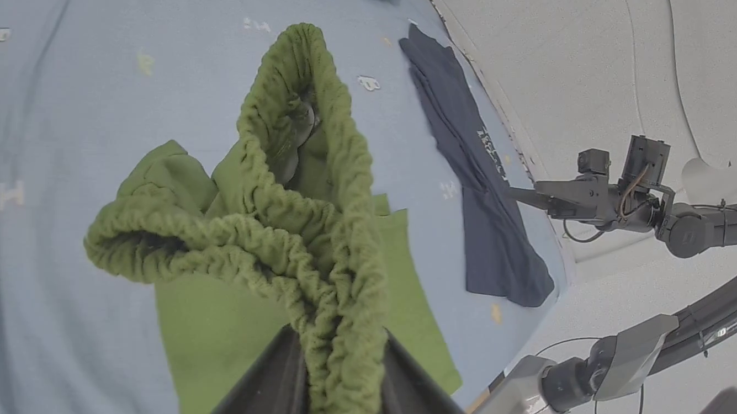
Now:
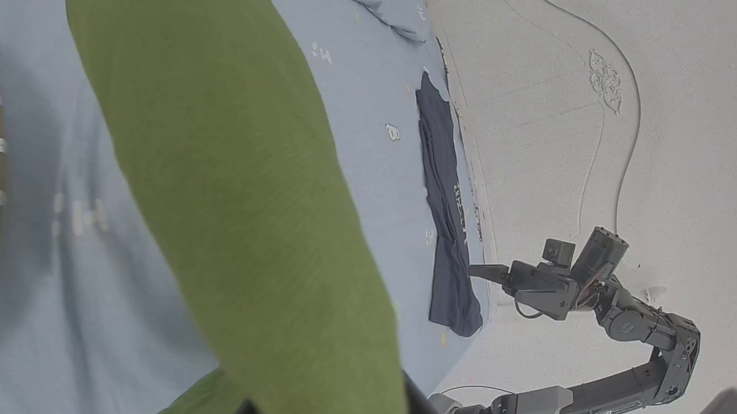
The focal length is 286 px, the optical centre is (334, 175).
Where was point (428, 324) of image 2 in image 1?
[468, 297]
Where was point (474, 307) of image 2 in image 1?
[536, 267]
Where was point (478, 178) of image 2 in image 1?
[514, 121]
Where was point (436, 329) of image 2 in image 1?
[483, 301]
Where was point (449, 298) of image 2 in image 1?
[496, 261]
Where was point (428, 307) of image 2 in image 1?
[463, 276]
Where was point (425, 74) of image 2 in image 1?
[412, 26]
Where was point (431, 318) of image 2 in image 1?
[471, 288]
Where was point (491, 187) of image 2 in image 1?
[530, 126]
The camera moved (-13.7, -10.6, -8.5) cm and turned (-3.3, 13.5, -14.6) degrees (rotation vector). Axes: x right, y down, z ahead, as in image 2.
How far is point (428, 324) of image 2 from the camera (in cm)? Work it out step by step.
In image 1: (468, 297)
Lens distortion: too large to triangulate
Estimated depth ~ 54.3 cm
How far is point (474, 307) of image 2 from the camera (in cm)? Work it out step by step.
In image 1: (536, 267)
Lens distortion: too large to triangulate
Estimated depth ~ 66.2 cm
